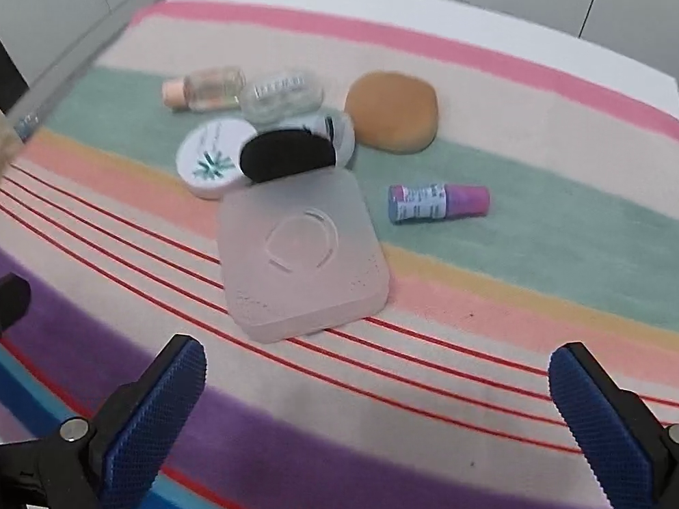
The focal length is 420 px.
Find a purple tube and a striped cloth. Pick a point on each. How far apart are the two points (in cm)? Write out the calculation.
Purple tube: at (437, 200), depth ≈ 22.9 cm
Striped cloth: at (377, 496), depth ≈ 16.7 cm
Gap in the image plane ≈ 14.5 cm
Depth gap = 22.9 − 16.7 = 6.2 cm
Distance = √(gap in the image plane² + depth gap²) = √(14.5² + 6.2²) = 15.8 cm
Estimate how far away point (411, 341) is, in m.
0.207
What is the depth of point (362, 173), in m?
0.259
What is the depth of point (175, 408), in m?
0.088
